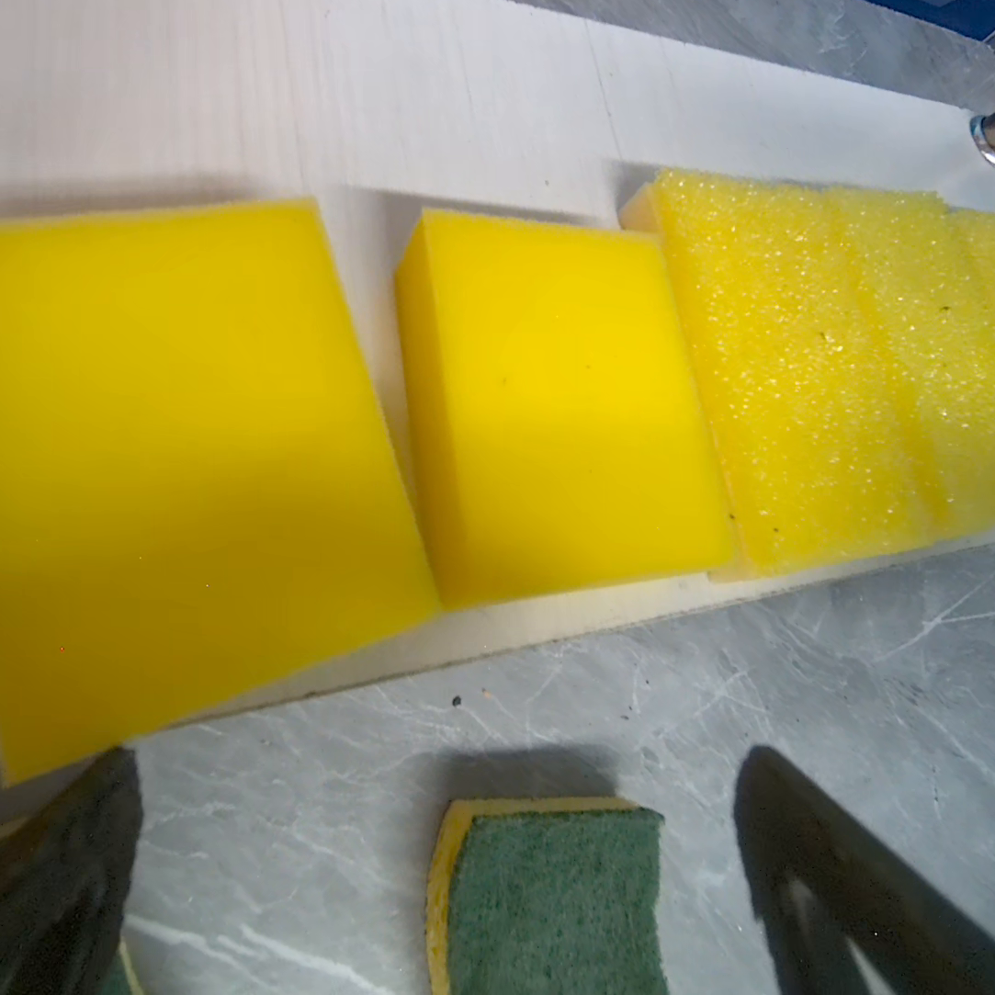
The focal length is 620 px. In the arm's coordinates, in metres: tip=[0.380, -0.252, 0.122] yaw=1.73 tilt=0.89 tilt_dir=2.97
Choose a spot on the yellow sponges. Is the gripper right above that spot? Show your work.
Yellow sponges: pixel (173, 465)
Going straight down, the gripper lands at: (305, 738)
Offset right in the picture ≈ -0.043 m
Offset up in the picture ≈ 0.047 m
Picture right, in the arm's axes = (cos(yaw), sin(yaw)) = (cos(1.73), sin(1.73)) = (-0.159, 0.987)
Picture up, in the arm's axes = (-sin(yaw), cos(yaw)) = (-0.987, -0.159)
Move = offset right × picture right + offset up × picture up = -0.043 × (-0.159, 0.987) + 0.047 × (-0.987, -0.159) = (-0.040, -0.050) m
New position = tip + move = (0.380, -0.252) + (-0.040, -0.050) = (0.340, -0.302) m
Distance to move = √((-0.040)² + (-0.050)²) = 0.064 m
Lined up (within 0.02 m)? 0.064 ≥ 0.02, so no
